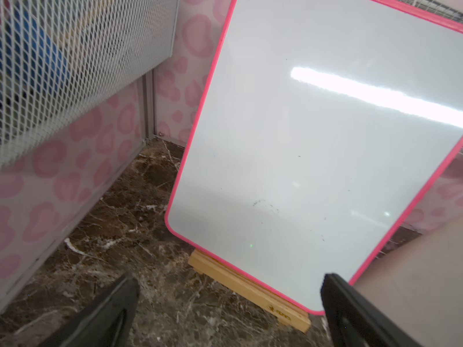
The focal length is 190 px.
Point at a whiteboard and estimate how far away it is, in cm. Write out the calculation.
Pixel: (349, 94)
Endpoints: (201, 100), (429, 184)
Span in the image = √((429 - 201)² + (184 - 100)²) = 243 px
True span ≈ 27.0 cm
Depth = focal length · true span / span in the image = 190 · 27.0 / 243 = 21.1 cm
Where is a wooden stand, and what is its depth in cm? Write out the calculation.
Pixel: (292, 316)
Endpoints: (189, 258), (309, 326)
Span in the image = √((309 - 189)² + (326 - 258)²) = 138 px
True span ≈ 18.9 cm
Depth = focal length · true span / span in the image = 190 · 18.9 / 138 = 26.0 cm
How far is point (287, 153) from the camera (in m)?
0.238
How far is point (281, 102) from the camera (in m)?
0.220
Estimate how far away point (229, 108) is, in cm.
23.6
